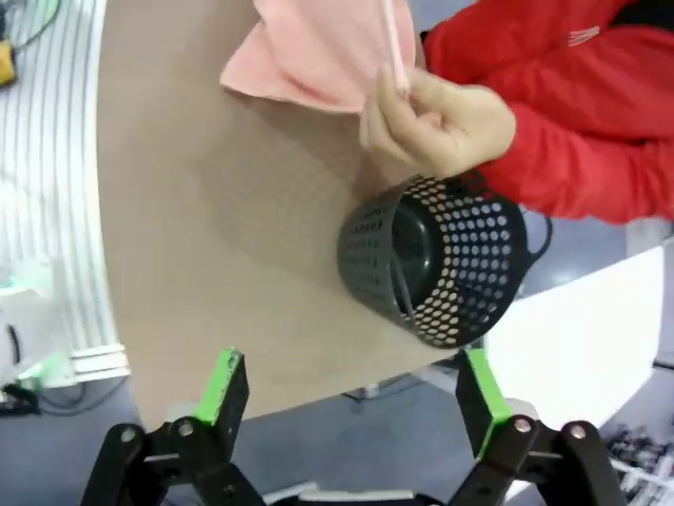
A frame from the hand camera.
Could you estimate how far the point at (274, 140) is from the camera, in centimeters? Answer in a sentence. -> From the lens, the point at (274, 140) is about 57.5 cm away.
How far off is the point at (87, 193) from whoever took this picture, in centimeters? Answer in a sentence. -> The estimated depth of the point at (87, 193) from the camera is 57.7 cm.
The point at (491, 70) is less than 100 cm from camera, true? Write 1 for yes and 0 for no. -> 1
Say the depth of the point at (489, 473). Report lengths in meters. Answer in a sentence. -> The distance from the camera to the point at (489, 473) is 0.083 m.
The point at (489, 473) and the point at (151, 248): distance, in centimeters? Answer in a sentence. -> The estimated distance from the point at (151, 248) to the point at (489, 473) is 53.4 cm.
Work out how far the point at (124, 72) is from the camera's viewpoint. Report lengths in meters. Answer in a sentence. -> From where the picture was taken, the point at (124, 72) is about 0.474 m away.
